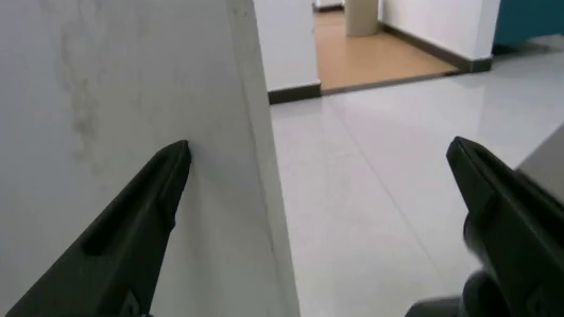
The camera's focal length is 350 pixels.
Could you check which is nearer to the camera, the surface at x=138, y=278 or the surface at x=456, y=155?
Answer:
Looks like the surface at x=138, y=278.
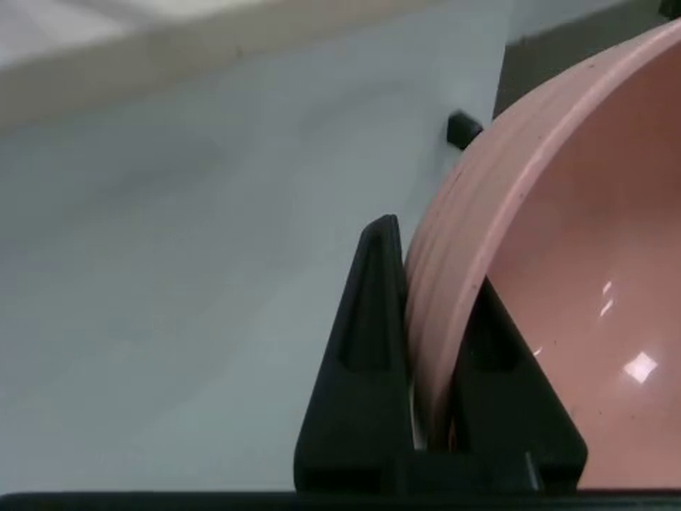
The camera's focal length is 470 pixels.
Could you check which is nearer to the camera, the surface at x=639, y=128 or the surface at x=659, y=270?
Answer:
Looks like the surface at x=639, y=128.
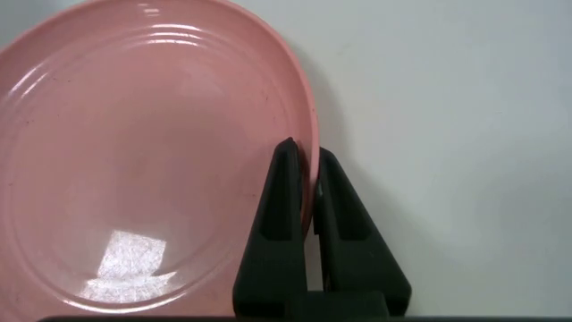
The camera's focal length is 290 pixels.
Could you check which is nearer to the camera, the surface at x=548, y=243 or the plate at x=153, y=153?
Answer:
Looks like the surface at x=548, y=243.
